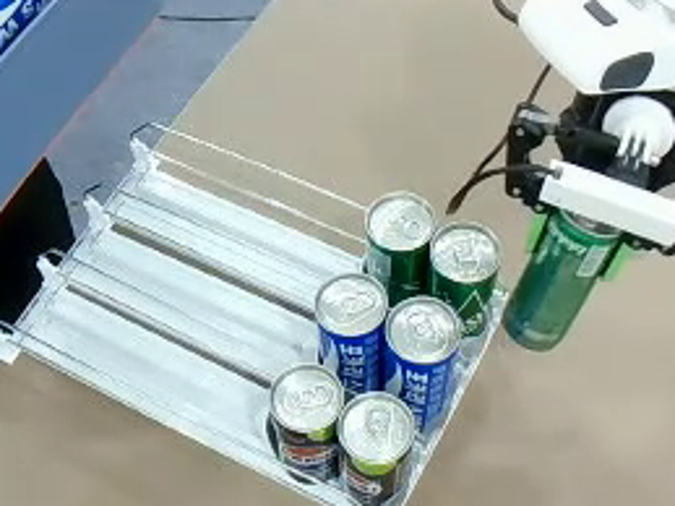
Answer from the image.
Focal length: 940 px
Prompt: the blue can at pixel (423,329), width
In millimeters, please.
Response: The blue can at pixel (423,329): about 45 millimeters.

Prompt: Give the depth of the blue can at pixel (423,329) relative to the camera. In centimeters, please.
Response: Roughly 63.2 centimeters.

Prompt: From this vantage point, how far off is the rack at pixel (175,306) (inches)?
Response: Maybe 32.2 inches.

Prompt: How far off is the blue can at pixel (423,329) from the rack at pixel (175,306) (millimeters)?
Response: It's about 266 millimeters.

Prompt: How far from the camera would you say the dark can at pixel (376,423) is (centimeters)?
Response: Looks like 62.2 centimeters.

